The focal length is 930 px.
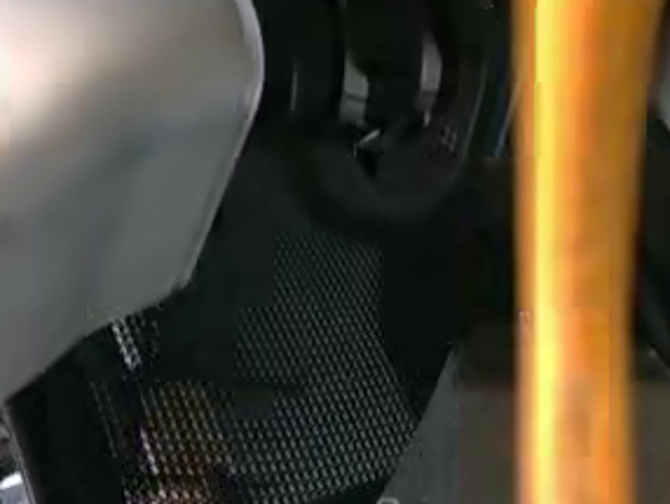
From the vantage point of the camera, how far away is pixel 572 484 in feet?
0.190

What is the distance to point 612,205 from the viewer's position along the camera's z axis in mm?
57

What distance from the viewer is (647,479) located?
0.221 feet

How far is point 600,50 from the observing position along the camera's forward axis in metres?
0.055

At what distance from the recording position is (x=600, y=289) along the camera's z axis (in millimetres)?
59
